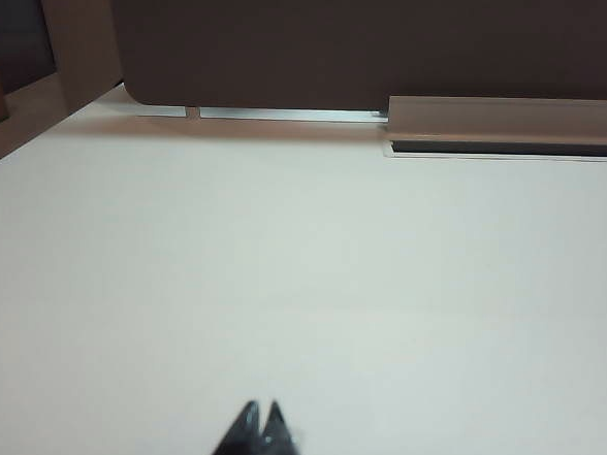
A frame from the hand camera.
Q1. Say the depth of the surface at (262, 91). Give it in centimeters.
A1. It's about 75.1 centimeters away.

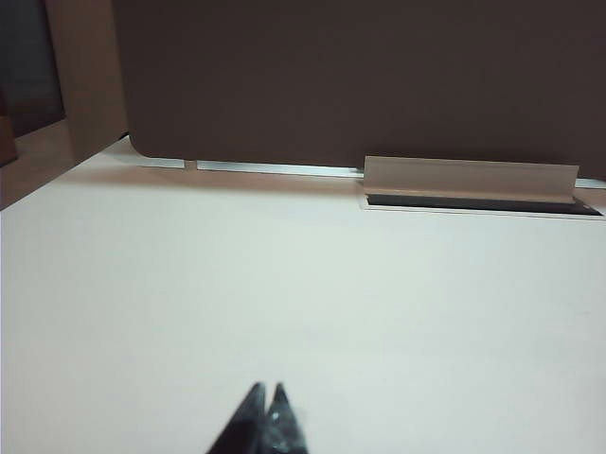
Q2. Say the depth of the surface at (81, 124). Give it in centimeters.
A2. It's about 251.7 centimeters away.

